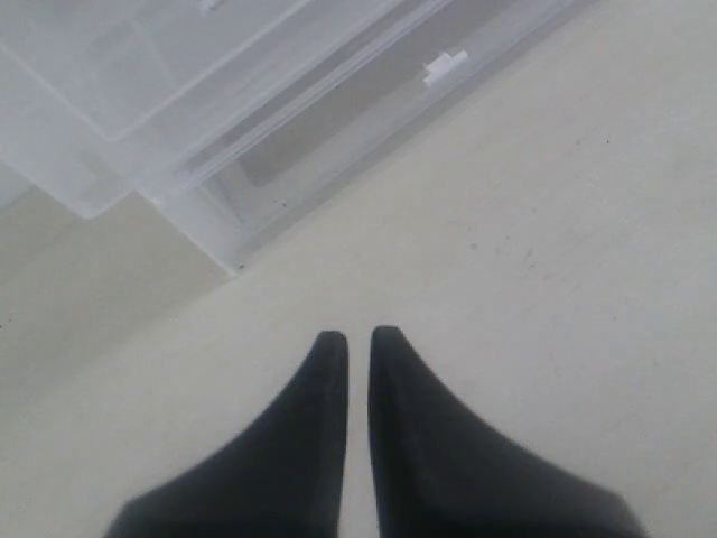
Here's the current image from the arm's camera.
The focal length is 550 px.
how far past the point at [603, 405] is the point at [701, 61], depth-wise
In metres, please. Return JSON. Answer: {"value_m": 0.076}
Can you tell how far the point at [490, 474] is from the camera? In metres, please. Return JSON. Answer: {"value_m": 0.071}
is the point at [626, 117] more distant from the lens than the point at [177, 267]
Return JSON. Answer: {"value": false}
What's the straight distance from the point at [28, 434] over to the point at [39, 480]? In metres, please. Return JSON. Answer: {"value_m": 0.037}
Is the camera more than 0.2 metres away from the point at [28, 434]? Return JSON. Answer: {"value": true}
